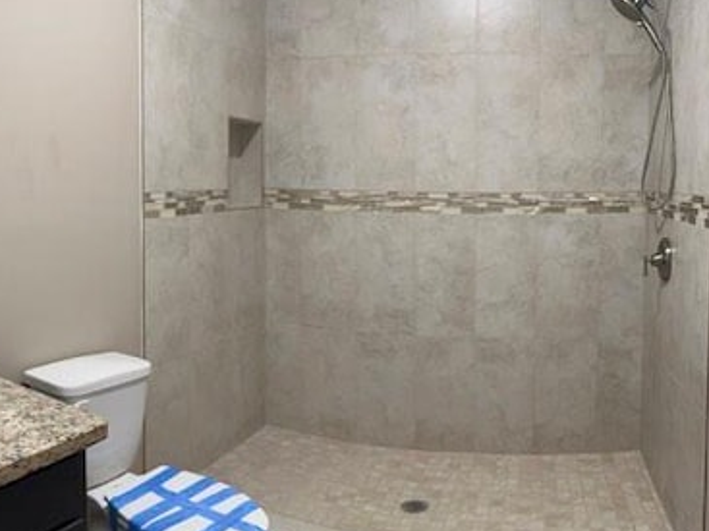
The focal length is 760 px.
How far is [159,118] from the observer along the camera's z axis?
8.77 feet

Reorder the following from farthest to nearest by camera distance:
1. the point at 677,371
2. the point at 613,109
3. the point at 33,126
the point at 613,109 > the point at 677,371 > the point at 33,126

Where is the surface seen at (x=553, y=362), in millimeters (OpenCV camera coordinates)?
(871, 429, 3459)

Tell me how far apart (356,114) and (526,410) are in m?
1.53

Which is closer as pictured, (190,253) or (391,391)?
(190,253)

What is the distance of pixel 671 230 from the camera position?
9.54 ft

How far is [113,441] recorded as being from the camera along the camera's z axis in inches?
85.9

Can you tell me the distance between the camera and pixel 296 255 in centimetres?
360

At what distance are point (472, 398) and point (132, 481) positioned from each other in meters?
1.76

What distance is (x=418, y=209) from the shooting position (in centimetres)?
344

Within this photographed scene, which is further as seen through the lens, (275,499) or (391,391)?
(391,391)

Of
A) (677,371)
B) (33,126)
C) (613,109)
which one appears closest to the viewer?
(33,126)

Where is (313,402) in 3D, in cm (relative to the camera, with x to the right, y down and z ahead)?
(-20, 66, 364)

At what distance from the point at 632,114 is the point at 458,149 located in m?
0.71

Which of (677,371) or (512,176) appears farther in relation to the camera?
(512,176)

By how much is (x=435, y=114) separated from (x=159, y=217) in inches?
53.1

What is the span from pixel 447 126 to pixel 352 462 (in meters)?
1.54

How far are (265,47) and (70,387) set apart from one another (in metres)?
2.01

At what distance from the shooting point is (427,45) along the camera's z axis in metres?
3.37

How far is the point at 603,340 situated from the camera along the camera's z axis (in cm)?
343

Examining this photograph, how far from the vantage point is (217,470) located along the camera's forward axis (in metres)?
3.18

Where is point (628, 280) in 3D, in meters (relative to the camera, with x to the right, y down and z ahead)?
(1.17, 0.07, 3.39)

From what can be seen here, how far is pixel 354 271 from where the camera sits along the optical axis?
3.53 meters
